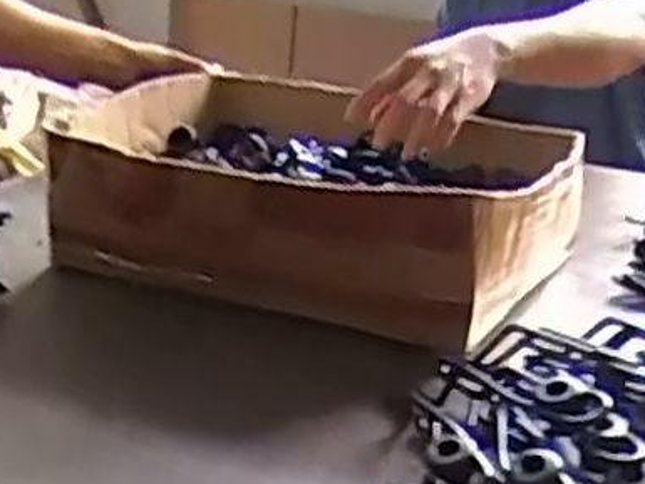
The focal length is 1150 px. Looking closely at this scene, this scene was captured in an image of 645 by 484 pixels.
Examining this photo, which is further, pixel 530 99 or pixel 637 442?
pixel 530 99

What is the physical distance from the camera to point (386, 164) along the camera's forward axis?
1.099m

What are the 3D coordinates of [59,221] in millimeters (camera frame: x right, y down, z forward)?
(-230, -18, 1019)

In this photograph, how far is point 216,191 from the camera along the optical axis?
0.911 m

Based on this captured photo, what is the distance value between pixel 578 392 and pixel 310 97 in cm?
59.3

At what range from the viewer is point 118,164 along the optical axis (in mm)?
955

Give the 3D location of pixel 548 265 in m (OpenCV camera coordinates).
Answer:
(0.211, 0.022, 1.060)

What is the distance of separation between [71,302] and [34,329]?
6.2 centimetres

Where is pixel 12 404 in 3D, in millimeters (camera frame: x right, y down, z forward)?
(-215, 113, 811)

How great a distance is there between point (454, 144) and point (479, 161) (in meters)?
0.059

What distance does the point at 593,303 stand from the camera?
3.451 ft

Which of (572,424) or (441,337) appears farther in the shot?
(441,337)

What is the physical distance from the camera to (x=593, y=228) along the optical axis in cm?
114.9

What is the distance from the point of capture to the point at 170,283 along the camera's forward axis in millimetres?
1017

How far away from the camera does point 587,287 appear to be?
1.050 meters

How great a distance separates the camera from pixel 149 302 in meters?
1.085

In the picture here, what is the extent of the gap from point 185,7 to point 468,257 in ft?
6.830

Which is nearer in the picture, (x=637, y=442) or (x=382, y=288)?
(x=637, y=442)

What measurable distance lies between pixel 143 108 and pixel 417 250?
446 millimetres

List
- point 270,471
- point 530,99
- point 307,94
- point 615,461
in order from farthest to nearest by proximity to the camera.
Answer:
point 307,94, point 530,99, point 270,471, point 615,461

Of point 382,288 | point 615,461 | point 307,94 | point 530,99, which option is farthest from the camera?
point 307,94

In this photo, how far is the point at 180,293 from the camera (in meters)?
1.031

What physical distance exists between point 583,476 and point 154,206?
434mm
